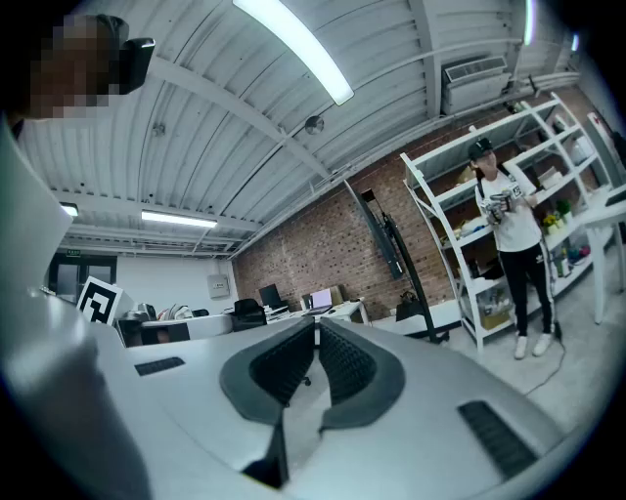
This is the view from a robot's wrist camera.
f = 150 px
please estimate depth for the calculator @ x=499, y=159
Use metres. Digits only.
not found
How far do you reckon the spot at x=254, y=245 is from the brick wall @ x=314, y=244 (metres)? Digits only.
1.77
